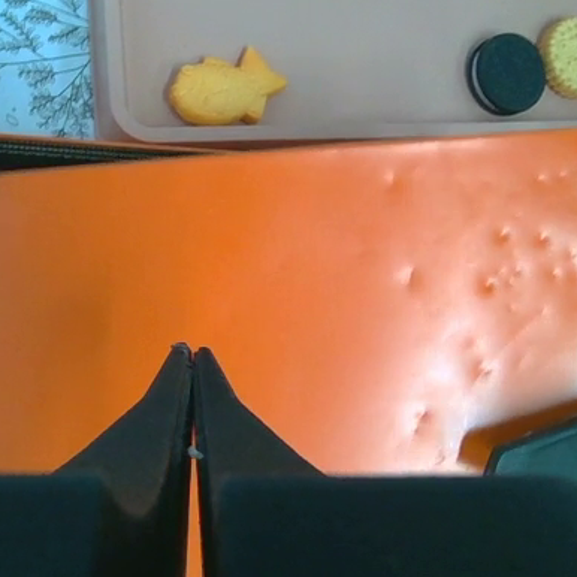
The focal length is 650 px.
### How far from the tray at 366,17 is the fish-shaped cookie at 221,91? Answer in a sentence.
The segment joining the fish-shaped cookie at 221,91 and the tray at 366,17 has a length of 11 cm.

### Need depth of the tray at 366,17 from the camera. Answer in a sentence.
From where the picture was taken, the tray at 366,17 is about 36 cm away.

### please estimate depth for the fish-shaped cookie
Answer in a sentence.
The fish-shaped cookie has a depth from the camera of 32 cm.

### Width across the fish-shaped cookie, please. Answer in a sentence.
To fit around the fish-shaped cookie, the fingers should spread 3 cm.

